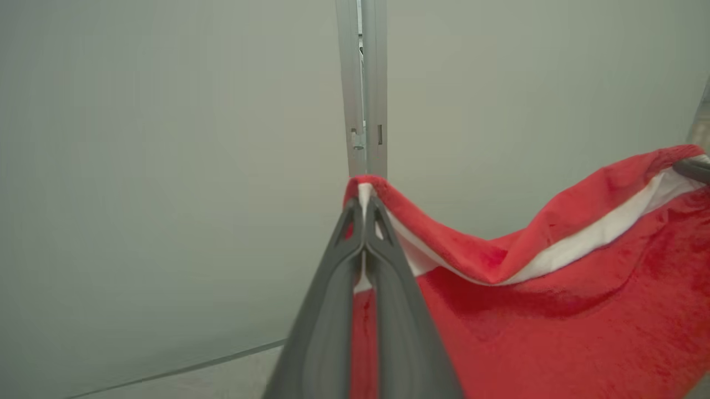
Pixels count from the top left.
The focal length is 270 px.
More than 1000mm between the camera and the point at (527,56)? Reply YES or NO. NO
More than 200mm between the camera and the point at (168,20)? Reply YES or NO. YES
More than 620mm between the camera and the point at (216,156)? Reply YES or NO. NO
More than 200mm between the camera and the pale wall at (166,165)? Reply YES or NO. YES
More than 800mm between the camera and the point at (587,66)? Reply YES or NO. NO
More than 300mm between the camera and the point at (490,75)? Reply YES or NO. YES
